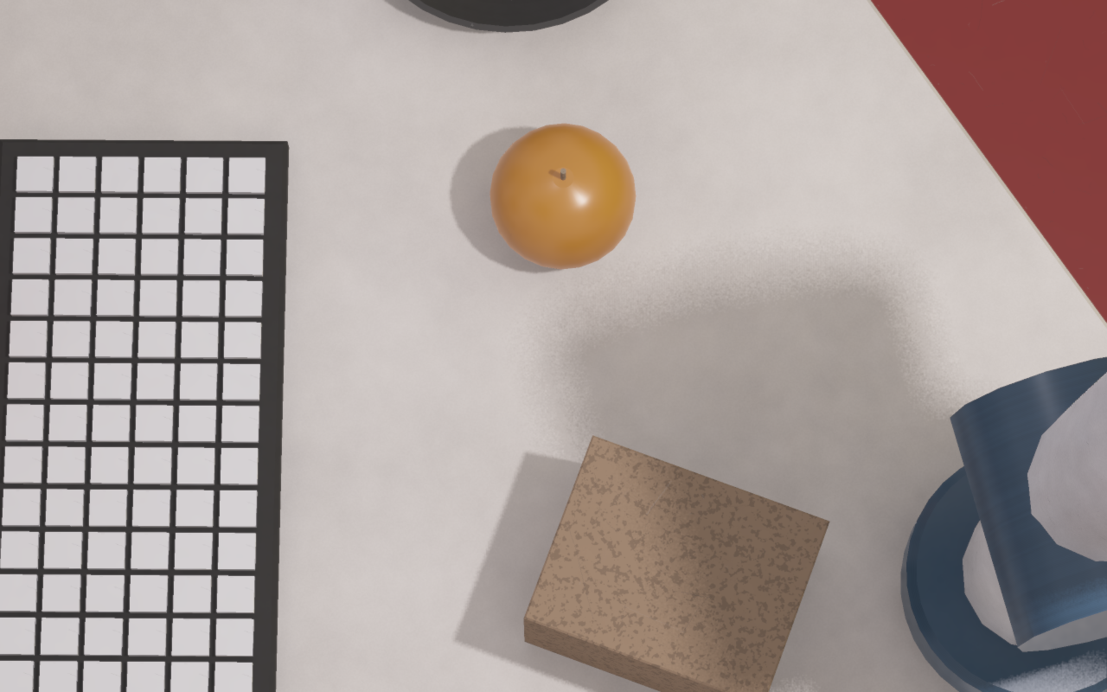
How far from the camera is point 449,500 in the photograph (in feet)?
5.349

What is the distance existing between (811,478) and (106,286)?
0.325m

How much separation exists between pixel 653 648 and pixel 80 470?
268mm

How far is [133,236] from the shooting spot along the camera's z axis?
1.644 metres

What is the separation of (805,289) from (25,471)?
1.170ft

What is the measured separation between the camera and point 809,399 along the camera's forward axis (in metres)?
1.642

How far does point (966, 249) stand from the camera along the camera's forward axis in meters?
1.658

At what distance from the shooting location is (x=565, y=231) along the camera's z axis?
5.267ft

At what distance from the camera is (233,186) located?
5.403 ft

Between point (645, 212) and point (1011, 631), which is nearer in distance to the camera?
point (1011, 631)

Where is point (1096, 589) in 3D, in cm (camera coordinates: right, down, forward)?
(20.5, 9.2, 138.9)

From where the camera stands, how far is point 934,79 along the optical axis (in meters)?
2.520

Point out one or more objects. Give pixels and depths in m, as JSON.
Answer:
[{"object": "box", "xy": [672, 576], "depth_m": 1.558}]

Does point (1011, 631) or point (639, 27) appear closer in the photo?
point (1011, 631)

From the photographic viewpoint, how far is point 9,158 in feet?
5.422

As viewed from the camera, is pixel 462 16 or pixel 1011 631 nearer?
pixel 1011 631

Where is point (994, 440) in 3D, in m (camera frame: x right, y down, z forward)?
(0.170, 0.036, 1.417)
